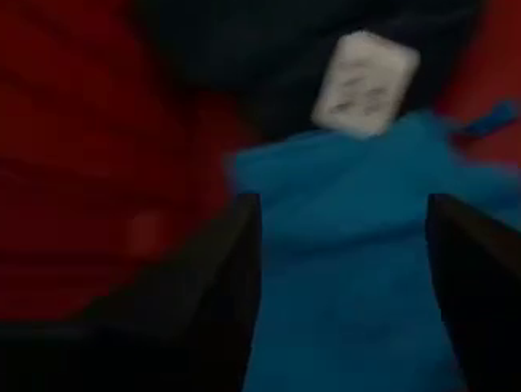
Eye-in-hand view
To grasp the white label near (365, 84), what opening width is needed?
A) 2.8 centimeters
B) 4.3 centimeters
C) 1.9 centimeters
B
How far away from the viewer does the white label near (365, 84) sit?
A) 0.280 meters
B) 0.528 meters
A
